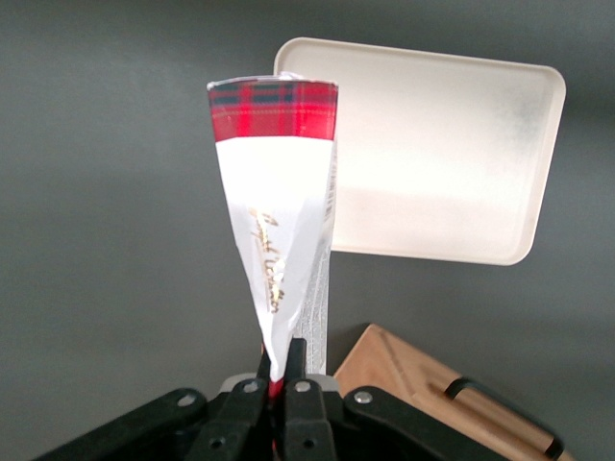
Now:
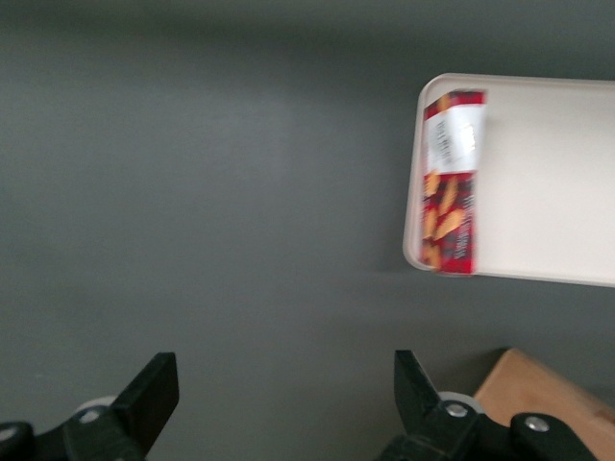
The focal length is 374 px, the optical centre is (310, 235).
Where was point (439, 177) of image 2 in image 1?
hidden
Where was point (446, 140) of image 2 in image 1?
hidden
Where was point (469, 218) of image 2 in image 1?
hidden
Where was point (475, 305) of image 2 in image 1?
[337, 282]
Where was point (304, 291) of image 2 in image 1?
[160, 270]
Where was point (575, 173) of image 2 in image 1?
[431, 149]
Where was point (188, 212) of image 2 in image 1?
[23, 185]
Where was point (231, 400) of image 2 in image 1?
[91, 385]
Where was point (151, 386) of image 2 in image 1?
on the gripper
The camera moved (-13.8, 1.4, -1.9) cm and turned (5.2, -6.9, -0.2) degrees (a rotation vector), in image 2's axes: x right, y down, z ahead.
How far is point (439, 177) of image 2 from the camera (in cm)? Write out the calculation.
Same point in image 1: hidden, so can't triangulate
Depth ≈ 46.5 cm
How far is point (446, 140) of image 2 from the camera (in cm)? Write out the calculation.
Same point in image 1: hidden, so can't triangulate
Depth ≈ 43.9 cm
